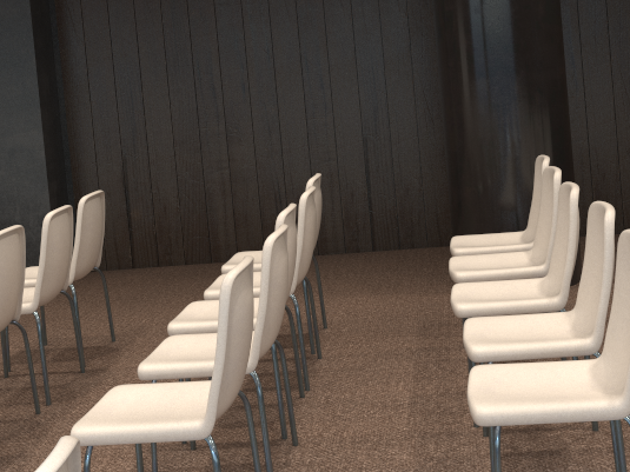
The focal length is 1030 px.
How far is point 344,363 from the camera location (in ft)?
17.1

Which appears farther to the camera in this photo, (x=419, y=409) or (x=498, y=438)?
(x=419, y=409)

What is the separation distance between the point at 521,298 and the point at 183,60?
14.8 feet

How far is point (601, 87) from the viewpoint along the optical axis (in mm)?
7755

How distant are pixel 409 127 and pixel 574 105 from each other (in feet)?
4.15

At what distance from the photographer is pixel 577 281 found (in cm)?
645

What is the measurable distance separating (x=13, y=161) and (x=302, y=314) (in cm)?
293

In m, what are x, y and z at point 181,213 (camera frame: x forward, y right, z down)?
(8.24, -1.06, -0.19)

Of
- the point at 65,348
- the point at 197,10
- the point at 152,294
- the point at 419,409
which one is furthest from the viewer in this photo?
the point at 197,10

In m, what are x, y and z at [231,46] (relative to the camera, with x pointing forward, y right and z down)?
(7.98, -0.66, -1.48)

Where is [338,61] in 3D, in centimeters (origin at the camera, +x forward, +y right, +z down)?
(791, 18, -135)

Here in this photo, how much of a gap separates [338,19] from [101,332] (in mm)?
3088

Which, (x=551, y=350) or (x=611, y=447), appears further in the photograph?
(x=611, y=447)

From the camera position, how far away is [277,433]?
4.32m

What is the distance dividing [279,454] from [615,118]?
4.76m

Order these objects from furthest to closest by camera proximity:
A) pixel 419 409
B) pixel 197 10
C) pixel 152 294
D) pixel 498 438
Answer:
pixel 197 10
pixel 152 294
pixel 419 409
pixel 498 438

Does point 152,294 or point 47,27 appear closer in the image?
point 152,294

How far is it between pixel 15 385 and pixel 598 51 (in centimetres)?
485

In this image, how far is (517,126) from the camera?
614 cm

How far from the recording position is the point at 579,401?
2.94 m

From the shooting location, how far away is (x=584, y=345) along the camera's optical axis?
11.5 ft

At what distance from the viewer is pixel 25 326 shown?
6670mm

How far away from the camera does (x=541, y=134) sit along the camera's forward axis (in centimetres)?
617
